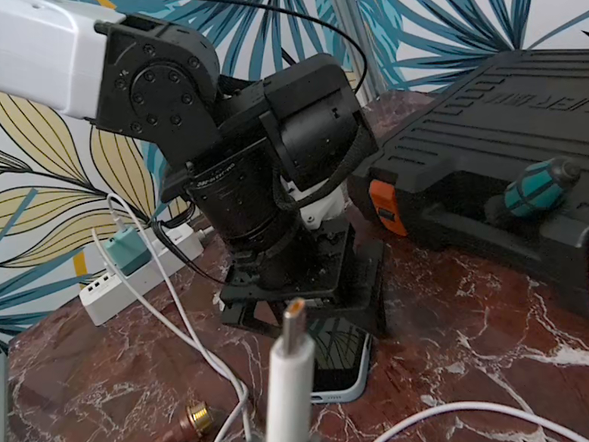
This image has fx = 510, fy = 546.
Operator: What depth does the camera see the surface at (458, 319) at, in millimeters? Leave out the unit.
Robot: 422
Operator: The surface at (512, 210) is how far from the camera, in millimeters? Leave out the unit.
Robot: 386
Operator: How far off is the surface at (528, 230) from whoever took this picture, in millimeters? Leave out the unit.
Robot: 384
